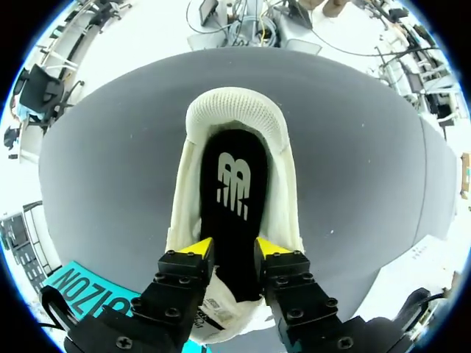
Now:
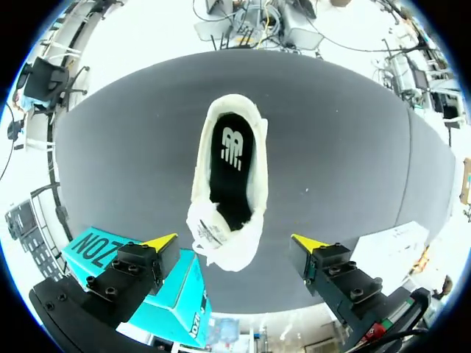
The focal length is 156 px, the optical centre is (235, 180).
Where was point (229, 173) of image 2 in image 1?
[230, 225]
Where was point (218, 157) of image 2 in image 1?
[213, 200]
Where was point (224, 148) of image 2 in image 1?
[220, 186]
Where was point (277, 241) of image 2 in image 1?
hidden
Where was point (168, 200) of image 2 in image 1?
[150, 249]
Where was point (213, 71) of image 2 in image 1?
[204, 73]
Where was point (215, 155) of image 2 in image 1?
[207, 197]
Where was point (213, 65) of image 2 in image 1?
[203, 65]
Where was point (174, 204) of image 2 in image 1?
[156, 255]
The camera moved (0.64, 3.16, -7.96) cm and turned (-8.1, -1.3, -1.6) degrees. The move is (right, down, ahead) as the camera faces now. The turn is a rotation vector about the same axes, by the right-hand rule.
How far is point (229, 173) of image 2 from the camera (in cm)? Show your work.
Match in image 1: (230, 225)
Lens distortion: small
Without the rotation = (230, 225) rotated by (8.1, 1.3, 1.6) degrees = (233, 202)
Shift in y = 202 - 173 = 29 px
Pixels from centre = 202 - 180 = 22 px
Depth = (focal length * move down - pixels from centre * move ahead) / shift = (156 * 3.16 - 22 * (-7.96)) / 29 = (492.96 - (-175.12)) / 29 = 668.08 / 29 = 23.0 cm
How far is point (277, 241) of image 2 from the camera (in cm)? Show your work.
Match in image 1: hidden, so can't triangulate
Estimated depth ≈ 29.2 cm
